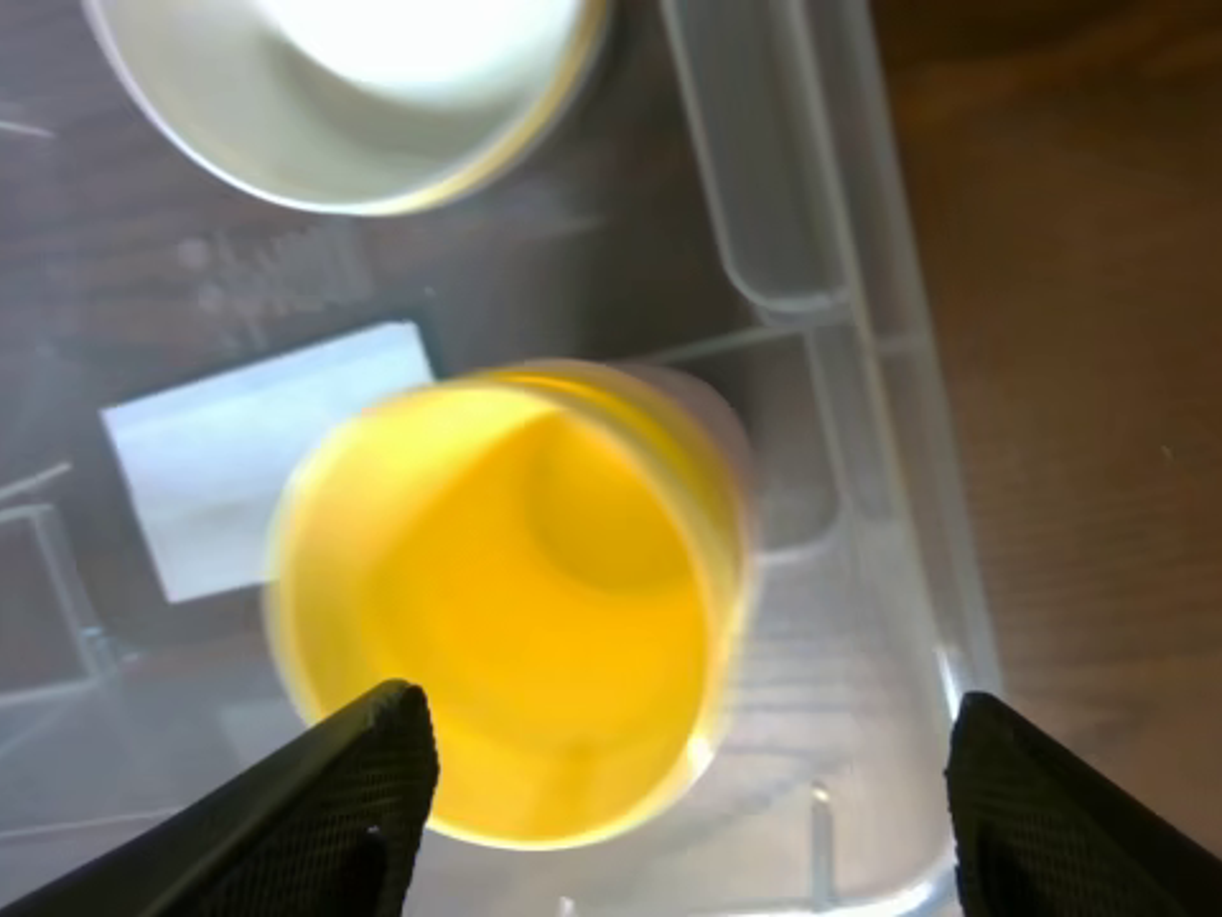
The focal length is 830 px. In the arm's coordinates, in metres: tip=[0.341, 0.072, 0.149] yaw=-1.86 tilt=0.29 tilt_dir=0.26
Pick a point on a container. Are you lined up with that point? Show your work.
Container: at (90, 278)
Where the gripper would land: (765, 478)
Gap right in the picture ≈ -0.221 m
Gap up in the picture ≈ 0.060 m
Picture right, in the arm's axes = (cos(yaw), sin(yaw)) = (cos(-1.86), sin(-1.86)) = (-0.285, -0.958)
Picture up, in the arm's axes = (-sin(yaw), cos(yaw)) = (0.958, -0.285)
Move = gap right × picture right + gap up × picture up = -0.221 × (-0.285, -0.958) + 0.060 × (0.958, -0.285) = (0.120, 0.195) m
Goal = tip + move = (0.341, 0.072) + (0.120, 0.195) = (0.461, 0.267) m
Distance to move = √(0.120² + 0.195²) = 0.229 m
Lined up (within 0.02 m)? 0.229 ≥ 0.02, so no
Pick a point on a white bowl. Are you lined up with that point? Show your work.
White bowl: at (334, 126)
Where the gripper would land: (765, 478)
Gap right in the picture ≈ -0.110 m
Gap up in the picture ≈ 0.098 m
Picture right, in the arm's axes = (cos(yaw), sin(yaw)) = (cos(-1.86), sin(-1.86)) = (-0.285, -0.958)
Picture up, in the arm's axes = (-sin(yaw), cos(yaw)) = (0.958, -0.285)
Move = gap right × picture right + gap up × picture up = -0.110 × (-0.285, -0.958) + 0.098 × (0.958, -0.285) = (0.125, 0.077) m
Goal = tip + move = (0.341, 0.072) + (0.125, 0.077) = (0.466, 0.149) m
Distance to move = √(0.125² + 0.077²) = 0.147 m
Lined up (within 0.02 m)? 0.147 ≥ 0.02, so no
